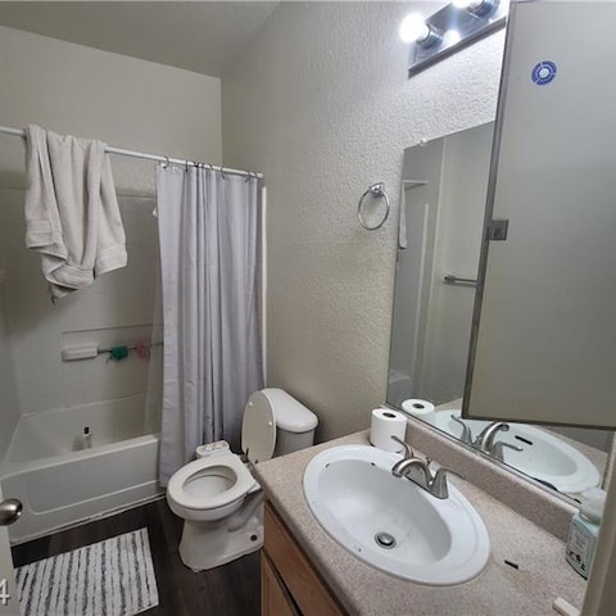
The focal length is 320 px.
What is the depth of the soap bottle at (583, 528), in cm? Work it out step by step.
Edges: (599, 488), (581, 576)
Physical span ≈ 18.6 cm
Span in the image = √((599 − 581)² + (576 − 488)²) = 90 px
Depth = focal length × physical span / span in the image = 320 × 18.6 / 90 = 66.1 cm
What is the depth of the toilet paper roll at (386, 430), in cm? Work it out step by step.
Edges: (388, 408), (388, 452)
Physical span ≈ 14.6 cm
Span in the image = 452 − 408 = 44 px
Depth = focal length × physical span / span in the image = 320 × 14.6 / 44 = 106.2 cm
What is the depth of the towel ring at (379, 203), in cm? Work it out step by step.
Edges: (373, 183), (373, 231)
Physical span ≈ 17.5 cm
Span in the image = 231 − 183 = 48 px
Depth = focal length × physical span / span in the image = 320 × 17.5 / 48 = 116.7 cm
